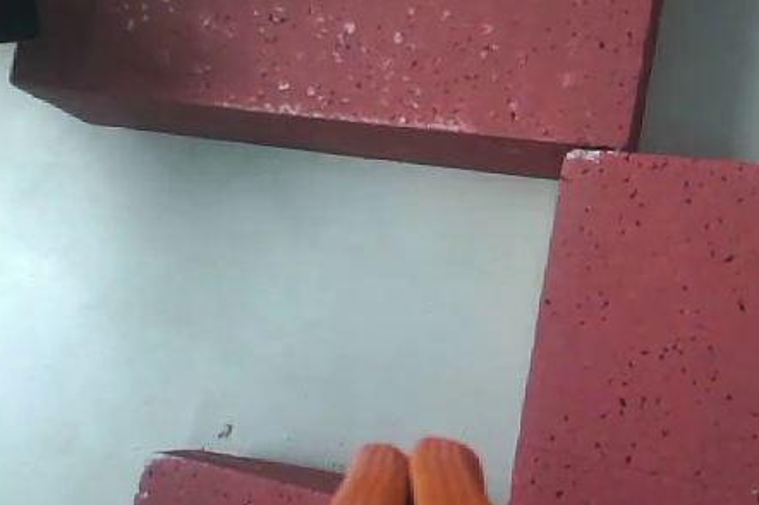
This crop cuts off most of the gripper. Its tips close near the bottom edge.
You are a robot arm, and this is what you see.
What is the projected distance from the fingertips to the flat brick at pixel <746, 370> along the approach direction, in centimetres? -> Looks like 11.1 cm.
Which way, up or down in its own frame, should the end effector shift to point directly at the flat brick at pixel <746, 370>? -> It's down.
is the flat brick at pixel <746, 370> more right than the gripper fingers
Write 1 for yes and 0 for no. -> 1
